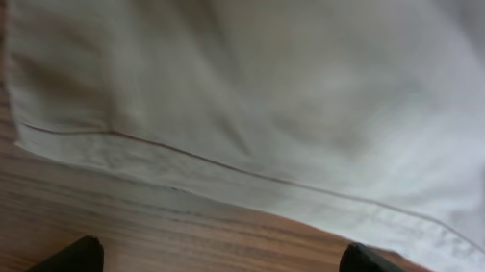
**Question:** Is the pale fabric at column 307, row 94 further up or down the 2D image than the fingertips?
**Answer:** In the 2D image, the pale fabric at column 307, row 94 appears further up.

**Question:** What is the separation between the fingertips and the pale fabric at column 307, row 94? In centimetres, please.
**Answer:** Around 6.7 centimeters to the pale fabric at column 307, row 94.

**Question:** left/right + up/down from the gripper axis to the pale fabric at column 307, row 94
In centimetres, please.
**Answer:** The gripper should go 3.3 centimeters to the right and 3.7 centimeters up.

